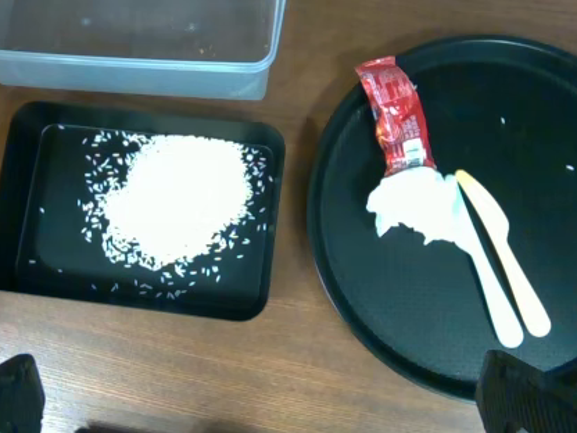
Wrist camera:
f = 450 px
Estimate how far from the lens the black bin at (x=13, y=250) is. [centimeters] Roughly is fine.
The black bin at (x=13, y=250) sits 44 centimeters from the camera.
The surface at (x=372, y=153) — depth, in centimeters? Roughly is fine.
The surface at (x=372, y=153) sits 47 centimeters from the camera.
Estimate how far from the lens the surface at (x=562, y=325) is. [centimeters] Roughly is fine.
From the lens, the surface at (x=562, y=325) is about 45 centimeters away.
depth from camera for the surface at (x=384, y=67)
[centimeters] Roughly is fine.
Relative to the camera, the surface at (x=384, y=67) sits at a depth of 45 centimeters.
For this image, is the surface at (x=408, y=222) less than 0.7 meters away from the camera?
yes
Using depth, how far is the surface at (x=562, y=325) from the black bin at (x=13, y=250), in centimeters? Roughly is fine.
Taking depth into account, the surface at (x=562, y=325) and the black bin at (x=13, y=250) are 54 centimeters apart.
